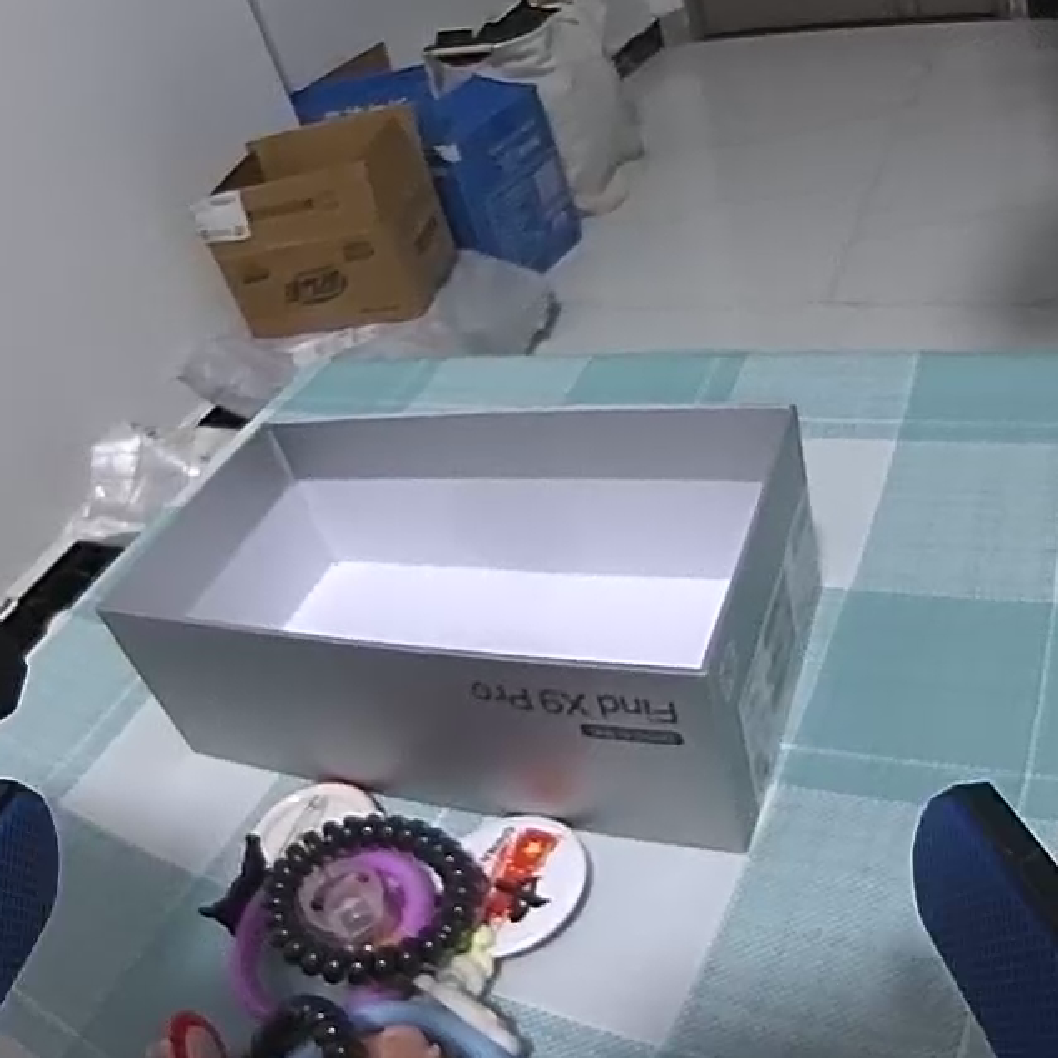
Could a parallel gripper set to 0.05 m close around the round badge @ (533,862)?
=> yes
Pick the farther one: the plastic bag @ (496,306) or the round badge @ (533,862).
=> the plastic bag
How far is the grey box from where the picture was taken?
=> 0.312 m
